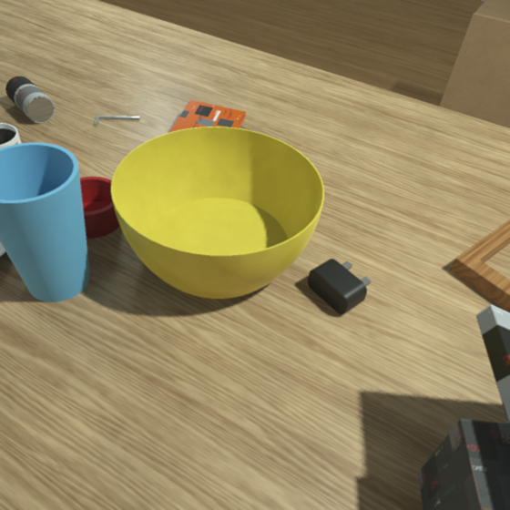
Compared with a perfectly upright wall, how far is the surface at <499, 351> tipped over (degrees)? 23 deg.
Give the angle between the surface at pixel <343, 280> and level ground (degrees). 0 deg.
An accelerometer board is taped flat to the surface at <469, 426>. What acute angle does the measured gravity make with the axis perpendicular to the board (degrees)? 0 deg.
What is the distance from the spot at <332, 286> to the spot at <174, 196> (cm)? 18 centimetres.
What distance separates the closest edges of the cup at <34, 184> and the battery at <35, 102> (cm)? 23 centimetres.
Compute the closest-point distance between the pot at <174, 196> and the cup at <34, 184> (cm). 2 centimetres.
